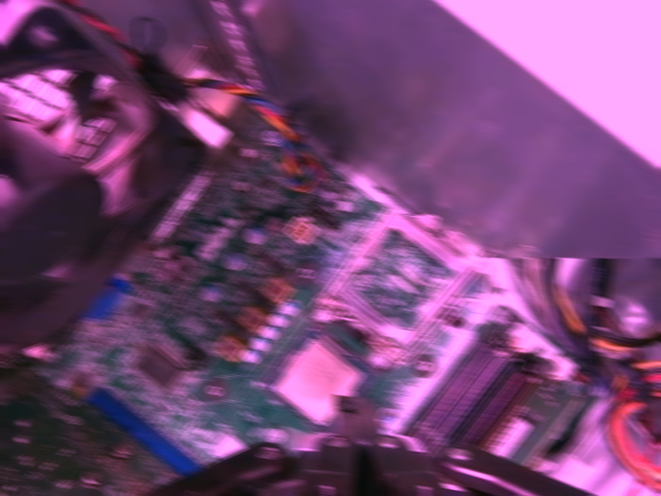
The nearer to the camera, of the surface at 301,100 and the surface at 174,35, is the surface at 174,35.
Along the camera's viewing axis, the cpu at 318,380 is 8 in out.
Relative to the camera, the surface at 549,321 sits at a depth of 8 in.
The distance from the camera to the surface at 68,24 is 3 in.
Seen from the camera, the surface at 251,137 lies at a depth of 8 in.
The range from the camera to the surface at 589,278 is 7 in.
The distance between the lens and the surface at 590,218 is 4 in.
